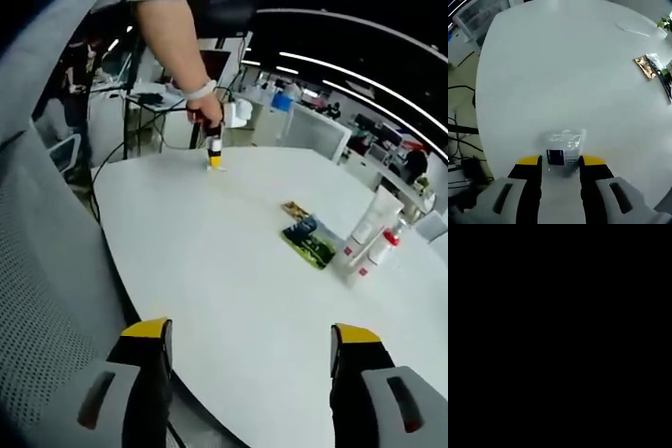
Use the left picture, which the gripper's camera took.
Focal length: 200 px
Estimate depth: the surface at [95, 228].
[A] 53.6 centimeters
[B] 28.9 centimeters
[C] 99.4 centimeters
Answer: [B]
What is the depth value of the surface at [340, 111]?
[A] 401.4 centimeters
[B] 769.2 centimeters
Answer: [A]
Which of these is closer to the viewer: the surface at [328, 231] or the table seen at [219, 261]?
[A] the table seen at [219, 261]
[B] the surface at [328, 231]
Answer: [A]
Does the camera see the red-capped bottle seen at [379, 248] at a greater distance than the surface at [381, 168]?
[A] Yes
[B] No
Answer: [B]
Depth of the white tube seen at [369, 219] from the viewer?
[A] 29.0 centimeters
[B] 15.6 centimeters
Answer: [A]
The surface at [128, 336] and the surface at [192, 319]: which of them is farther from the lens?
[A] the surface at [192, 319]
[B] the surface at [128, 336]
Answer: [A]
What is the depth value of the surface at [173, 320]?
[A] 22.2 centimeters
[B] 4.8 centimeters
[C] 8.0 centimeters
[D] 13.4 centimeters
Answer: [A]
